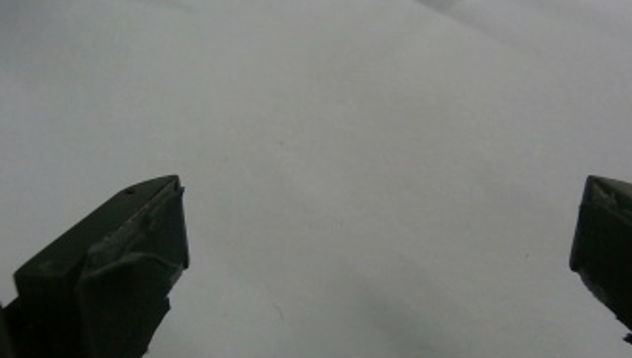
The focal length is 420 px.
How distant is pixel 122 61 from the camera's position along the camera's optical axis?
0.234m

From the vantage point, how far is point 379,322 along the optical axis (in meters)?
0.156

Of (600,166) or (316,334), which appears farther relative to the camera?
(600,166)

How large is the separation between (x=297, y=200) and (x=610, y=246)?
126 mm

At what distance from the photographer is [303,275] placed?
16.8 centimetres

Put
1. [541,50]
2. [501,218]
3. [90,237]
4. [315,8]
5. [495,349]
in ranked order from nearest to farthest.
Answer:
1. [90,237]
2. [495,349]
3. [501,218]
4. [541,50]
5. [315,8]

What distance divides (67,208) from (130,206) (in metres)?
0.135

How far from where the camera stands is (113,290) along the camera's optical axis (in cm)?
6.8

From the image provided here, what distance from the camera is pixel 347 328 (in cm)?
15.6

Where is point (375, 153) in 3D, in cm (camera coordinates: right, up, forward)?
(2.9, 1.2, 19.4)

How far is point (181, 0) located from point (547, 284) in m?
0.251

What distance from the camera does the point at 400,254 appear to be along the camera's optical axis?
0.169 meters

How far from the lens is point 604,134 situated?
0.630 ft

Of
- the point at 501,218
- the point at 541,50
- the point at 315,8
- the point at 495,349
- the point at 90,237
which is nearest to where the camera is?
the point at 90,237

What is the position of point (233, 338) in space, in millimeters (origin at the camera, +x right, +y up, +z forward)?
(-31, -60, 157)

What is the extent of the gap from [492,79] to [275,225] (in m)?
0.137

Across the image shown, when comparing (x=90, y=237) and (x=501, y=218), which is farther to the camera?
(x=501, y=218)

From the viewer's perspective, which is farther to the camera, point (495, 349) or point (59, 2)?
point (59, 2)

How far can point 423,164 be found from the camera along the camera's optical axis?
0.190 meters

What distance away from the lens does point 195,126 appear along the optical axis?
20.8cm

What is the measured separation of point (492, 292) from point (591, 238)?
85mm

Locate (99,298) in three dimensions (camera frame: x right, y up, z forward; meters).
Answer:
(-0.032, -0.018, 0.064)

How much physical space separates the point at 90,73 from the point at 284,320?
173 mm
